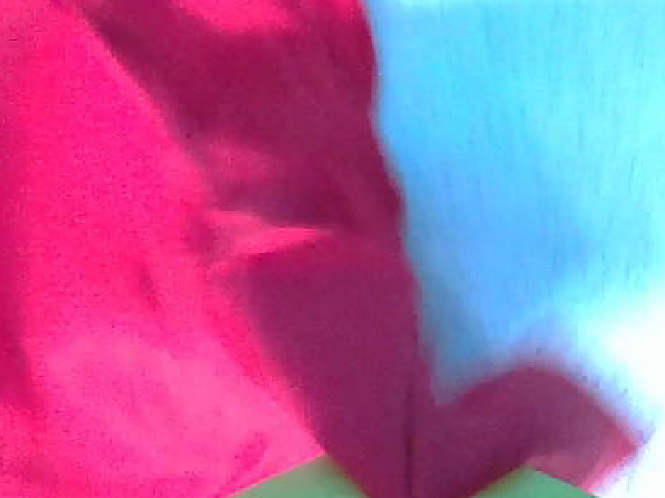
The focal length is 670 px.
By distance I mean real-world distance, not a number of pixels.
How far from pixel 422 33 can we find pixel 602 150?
10.4 cm

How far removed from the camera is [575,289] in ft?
0.904

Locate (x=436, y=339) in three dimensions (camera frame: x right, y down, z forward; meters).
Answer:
(0.045, 0.039, 0.287)

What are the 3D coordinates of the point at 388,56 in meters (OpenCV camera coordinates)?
(0.028, -0.094, 0.321)

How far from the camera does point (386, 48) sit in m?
0.322

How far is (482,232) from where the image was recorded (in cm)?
29.2

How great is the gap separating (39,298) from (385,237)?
0.548 ft

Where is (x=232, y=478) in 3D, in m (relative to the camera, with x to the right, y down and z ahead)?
(-0.041, 0.094, 0.283)

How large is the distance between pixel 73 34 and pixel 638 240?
300mm

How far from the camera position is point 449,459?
0.276 ft

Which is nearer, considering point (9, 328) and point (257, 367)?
point (257, 367)

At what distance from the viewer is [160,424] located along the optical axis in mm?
296

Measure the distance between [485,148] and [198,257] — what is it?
140mm

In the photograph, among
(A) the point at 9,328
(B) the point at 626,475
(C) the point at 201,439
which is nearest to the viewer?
(B) the point at 626,475

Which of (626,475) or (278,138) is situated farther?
(278,138)

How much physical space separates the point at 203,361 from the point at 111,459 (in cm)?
5.7

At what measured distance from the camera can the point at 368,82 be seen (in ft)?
1.050

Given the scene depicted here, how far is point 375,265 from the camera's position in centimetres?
28.7

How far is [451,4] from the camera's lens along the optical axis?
0.318 meters

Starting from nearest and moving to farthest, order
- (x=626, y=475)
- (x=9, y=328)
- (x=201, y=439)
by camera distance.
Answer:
(x=626, y=475) → (x=201, y=439) → (x=9, y=328)

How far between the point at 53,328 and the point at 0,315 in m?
0.029

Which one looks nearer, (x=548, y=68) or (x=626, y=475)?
(x=626, y=475)

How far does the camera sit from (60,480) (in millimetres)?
302
